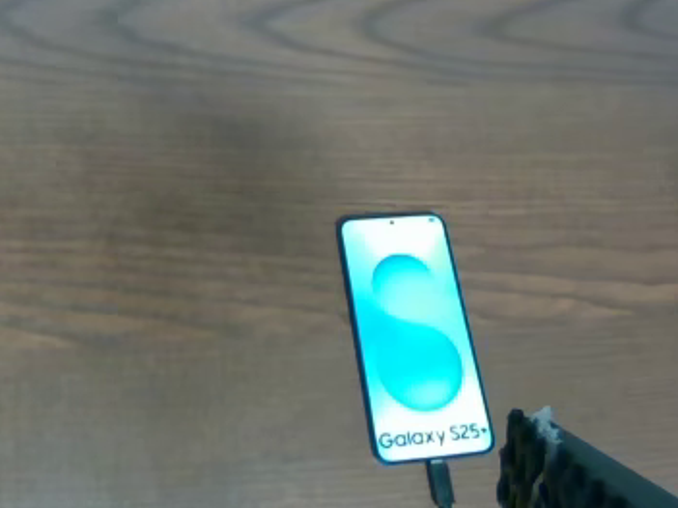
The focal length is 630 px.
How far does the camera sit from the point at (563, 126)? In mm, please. 515
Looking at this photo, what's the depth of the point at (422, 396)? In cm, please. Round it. 40
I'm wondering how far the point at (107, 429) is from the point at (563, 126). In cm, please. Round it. 40
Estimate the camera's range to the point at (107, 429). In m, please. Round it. 0.35
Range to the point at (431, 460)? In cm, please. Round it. 39
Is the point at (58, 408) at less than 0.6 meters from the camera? Yes.
